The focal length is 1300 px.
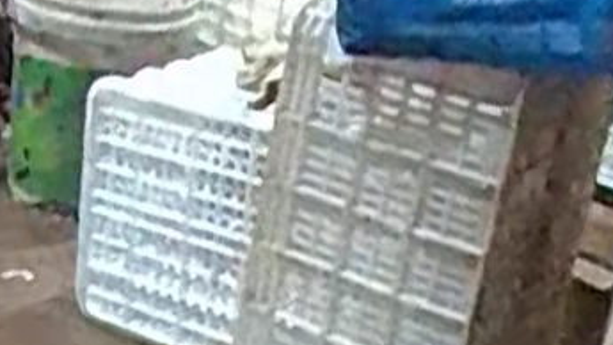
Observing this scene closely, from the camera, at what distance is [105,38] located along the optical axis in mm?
1837

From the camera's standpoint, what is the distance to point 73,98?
1858 mm

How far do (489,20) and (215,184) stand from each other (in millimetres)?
414

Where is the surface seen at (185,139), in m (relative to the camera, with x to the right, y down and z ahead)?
(-0.141, -0.038, 1.511)

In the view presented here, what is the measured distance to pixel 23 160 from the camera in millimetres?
1893

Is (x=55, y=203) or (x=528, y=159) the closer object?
(x=528, y=159)

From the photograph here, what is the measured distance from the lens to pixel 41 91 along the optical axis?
1.88m

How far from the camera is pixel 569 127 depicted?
1.40 meters

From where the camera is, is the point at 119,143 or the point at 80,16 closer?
the point at 119,143

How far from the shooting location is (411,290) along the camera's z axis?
1.40 m

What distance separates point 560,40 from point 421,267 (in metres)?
0.28

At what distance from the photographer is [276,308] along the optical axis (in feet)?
4.85

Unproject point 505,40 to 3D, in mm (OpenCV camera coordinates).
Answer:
(190, -127, 1266)

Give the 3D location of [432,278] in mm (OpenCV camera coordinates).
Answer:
(130, 110, 1379)

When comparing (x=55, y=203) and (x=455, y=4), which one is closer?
(x=455, y=4)

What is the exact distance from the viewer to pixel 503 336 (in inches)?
57.94

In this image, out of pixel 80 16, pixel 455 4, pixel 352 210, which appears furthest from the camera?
pixel 80 16

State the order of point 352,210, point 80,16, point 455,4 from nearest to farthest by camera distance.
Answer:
point 455,4
point 352,210
point 80,16

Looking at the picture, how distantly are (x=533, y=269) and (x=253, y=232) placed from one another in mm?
313

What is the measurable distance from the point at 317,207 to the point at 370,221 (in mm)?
62

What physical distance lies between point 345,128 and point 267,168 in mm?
104

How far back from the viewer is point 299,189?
1.41 m

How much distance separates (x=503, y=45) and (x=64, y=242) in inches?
30.14
